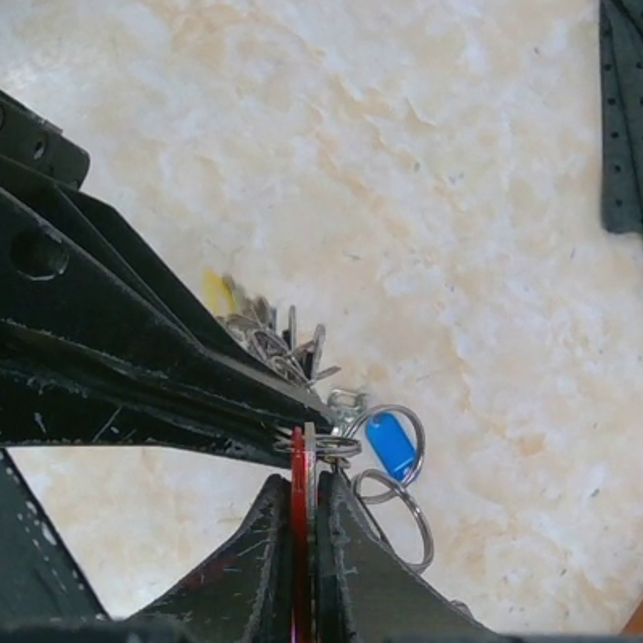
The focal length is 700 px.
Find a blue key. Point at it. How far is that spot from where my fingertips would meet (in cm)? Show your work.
Where the fingertips would meet: pixel (310, 487), depth ≈ 14.9 cm
Blue key: pixel (387, 439), depth ≈ 42.5 cm
Forward = object depth − fingertip depth = 42.5 − 14.9 = 27.6 cm
Right of the fingertips ≈ 3.9 cm
Down from the fingertips ≈ 0.8 cm
Distance = √(forward² + right² + down²) = √(27.6² + 3.9² + 0.8²) = 27.9 cm
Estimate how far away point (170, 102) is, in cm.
39.8
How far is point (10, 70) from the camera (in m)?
0.382
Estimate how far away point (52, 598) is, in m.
0.400
